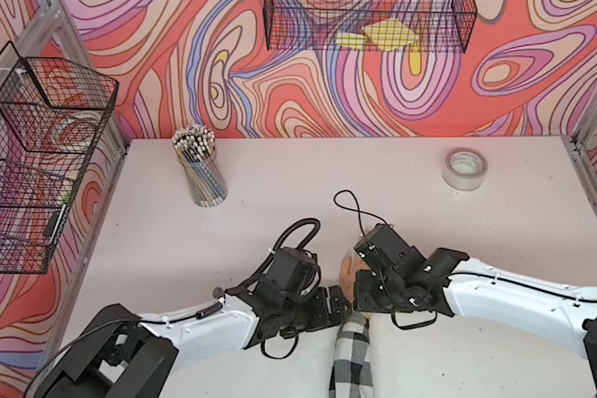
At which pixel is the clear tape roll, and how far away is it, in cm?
(464, 169), 116.2 cm
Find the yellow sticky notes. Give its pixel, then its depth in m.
(391, 35), 0.931 m
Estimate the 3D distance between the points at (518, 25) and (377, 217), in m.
0.567
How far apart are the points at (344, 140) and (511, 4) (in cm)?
49.9
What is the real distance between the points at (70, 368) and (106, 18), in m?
0.784
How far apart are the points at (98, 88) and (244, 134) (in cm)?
42.9
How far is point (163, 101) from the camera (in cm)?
118.0
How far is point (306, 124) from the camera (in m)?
1.235
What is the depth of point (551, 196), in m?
1.132
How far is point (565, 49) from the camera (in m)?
1.082
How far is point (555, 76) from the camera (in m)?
1.138
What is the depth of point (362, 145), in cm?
125.8
